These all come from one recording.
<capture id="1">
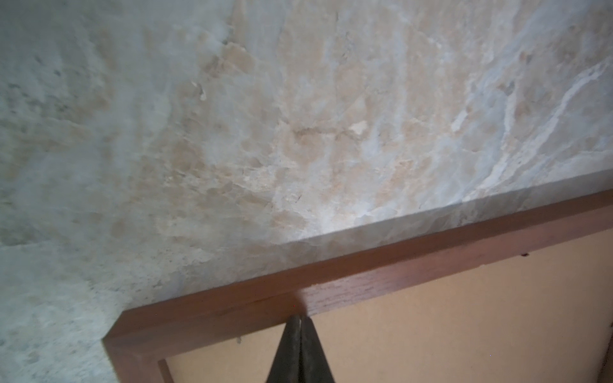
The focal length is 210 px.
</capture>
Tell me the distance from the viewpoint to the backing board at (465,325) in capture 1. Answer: 13.8 cm
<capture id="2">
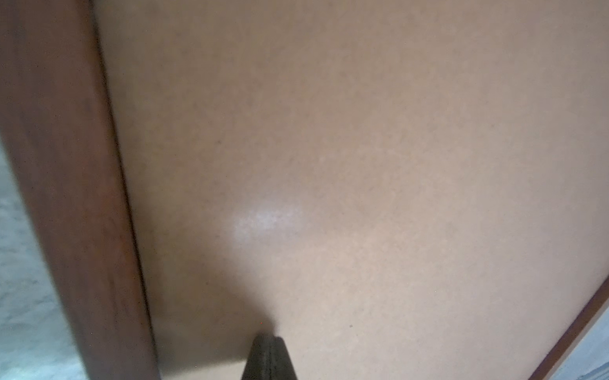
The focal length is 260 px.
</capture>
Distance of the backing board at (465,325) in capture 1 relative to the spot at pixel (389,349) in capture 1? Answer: 5.6 cm
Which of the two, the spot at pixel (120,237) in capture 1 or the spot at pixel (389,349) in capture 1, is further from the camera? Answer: the spot at pixel (389,349) in capture 1
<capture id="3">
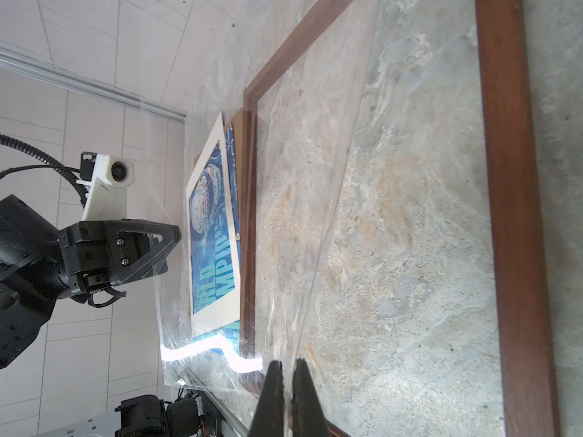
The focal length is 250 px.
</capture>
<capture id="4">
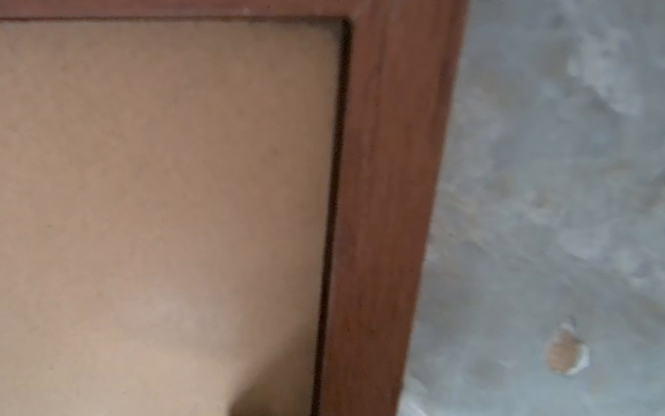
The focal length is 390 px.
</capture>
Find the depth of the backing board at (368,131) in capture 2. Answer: 7.3 cm
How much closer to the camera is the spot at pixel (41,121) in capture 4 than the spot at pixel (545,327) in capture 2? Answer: 13.5 cm
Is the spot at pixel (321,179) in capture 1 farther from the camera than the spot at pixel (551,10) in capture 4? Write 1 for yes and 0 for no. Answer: 1
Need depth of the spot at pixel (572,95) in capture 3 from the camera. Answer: 13.0 cm
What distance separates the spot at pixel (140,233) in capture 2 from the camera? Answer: 5.8 cm
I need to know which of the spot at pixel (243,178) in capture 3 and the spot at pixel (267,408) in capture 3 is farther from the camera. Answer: the spot at pixel (243,178) in capture 3
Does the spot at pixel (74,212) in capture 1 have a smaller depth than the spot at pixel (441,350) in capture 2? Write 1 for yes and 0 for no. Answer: 1
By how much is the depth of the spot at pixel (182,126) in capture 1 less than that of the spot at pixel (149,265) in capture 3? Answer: 20.5 cm
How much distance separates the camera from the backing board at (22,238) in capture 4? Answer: 8.2 cm
